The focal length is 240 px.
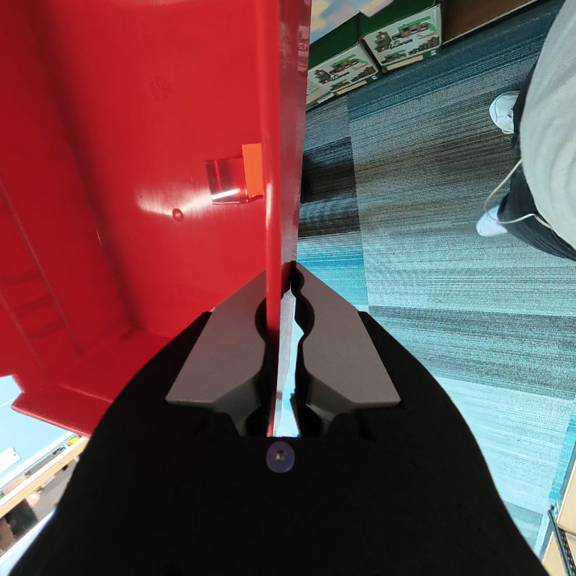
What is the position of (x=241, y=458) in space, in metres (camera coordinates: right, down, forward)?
(-0.010, 0.035, 0.050)

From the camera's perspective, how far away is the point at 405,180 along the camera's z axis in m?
1.131

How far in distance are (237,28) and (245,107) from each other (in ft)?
0.105

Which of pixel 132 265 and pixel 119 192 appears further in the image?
pixel 132 265

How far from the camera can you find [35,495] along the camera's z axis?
3.687 m

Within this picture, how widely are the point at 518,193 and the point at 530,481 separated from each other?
200.6 centimetres

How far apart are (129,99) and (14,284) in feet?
0.515

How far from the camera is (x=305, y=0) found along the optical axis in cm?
8.0

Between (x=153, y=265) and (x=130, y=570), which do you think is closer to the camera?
(x=130, y=570)

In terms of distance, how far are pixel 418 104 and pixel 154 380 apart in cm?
134.2

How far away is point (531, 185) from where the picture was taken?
31.0cm

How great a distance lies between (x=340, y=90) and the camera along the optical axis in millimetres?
986

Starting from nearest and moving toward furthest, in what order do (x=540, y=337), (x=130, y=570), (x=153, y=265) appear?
(x=130, y=570), (x=153, y=265), (x=540, y=337)

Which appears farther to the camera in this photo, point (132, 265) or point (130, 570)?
point (132, 265)

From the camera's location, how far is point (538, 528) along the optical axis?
1528mm

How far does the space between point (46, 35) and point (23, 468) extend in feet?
17.924

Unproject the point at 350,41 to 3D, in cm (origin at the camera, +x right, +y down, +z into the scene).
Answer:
(17.5, -69.5, 68.7)

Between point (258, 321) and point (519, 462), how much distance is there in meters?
2.142

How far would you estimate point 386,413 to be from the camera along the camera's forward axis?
0.062 m

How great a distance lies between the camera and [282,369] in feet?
0.448

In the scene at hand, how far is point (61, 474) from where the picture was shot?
151.71 inches

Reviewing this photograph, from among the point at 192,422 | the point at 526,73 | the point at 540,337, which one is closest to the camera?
the point at 192,422

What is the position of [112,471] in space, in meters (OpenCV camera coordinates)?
(-0.037, 0.039, 0.051)
